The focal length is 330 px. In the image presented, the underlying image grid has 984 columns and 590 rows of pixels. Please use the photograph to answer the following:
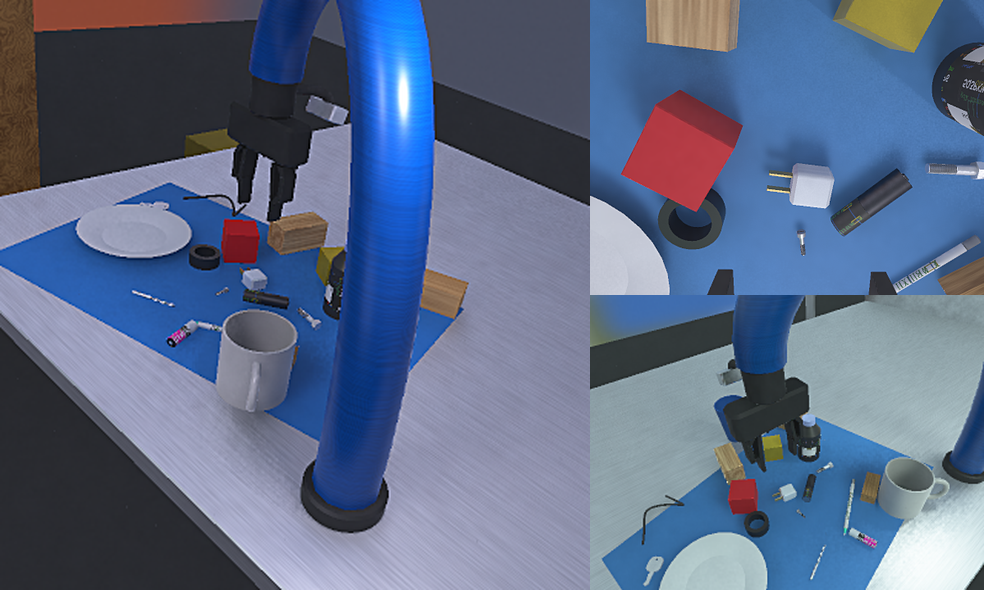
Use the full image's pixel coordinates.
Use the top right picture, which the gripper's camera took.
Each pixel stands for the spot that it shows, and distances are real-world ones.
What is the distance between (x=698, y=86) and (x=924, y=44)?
0.16 metres

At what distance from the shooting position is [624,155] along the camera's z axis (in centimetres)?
25.0

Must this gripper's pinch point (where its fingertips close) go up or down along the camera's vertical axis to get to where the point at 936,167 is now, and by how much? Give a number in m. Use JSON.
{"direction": "up", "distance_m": 0.048}

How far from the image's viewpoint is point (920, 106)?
24.2 cm

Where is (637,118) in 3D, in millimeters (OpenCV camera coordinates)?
(-108, -20, 240)

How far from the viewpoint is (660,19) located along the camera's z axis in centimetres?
17.6

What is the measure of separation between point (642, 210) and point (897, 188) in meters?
0.20

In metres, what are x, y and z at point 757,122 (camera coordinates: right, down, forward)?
(-0.022, -0.018, 0.243)

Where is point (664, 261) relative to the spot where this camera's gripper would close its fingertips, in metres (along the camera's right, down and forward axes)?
(-0.110, 0.034, 0.134)

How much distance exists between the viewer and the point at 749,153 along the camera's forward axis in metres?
0.25

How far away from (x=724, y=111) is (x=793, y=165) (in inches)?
2.58

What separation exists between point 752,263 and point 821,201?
92mm

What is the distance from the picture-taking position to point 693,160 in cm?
19.8

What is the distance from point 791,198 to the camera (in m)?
0.24

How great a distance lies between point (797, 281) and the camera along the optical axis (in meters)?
0.29

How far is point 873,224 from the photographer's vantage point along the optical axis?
0.28 meters

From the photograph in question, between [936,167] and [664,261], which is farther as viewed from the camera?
[664,261]

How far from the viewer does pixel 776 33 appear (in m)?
0.22

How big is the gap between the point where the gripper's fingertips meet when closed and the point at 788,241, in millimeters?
132

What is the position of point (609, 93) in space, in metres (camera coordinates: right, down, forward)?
(-0.124, -0.038, 0.234)

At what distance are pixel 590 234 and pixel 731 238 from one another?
0.11 meters

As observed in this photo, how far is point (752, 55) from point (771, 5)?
0.112ft
